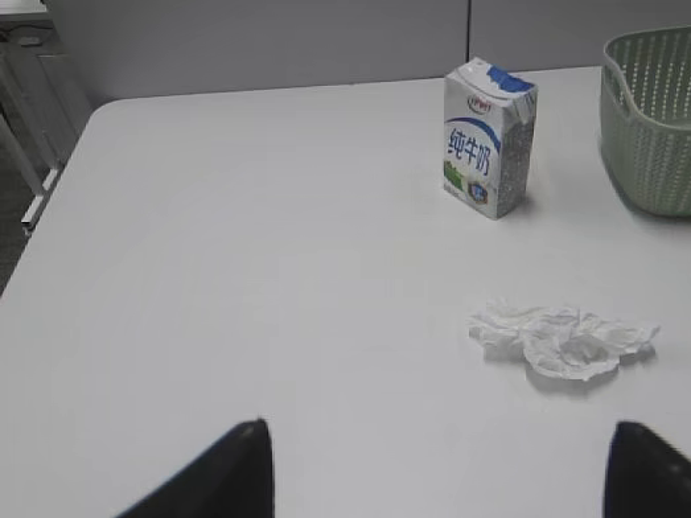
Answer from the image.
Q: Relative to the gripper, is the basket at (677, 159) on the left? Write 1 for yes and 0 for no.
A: 0
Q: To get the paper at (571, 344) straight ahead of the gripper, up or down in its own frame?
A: down
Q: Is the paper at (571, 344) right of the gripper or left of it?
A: right
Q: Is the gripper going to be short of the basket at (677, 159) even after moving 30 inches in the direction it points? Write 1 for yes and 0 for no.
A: 0
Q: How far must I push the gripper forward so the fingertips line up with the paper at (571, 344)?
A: about 0.288 meters
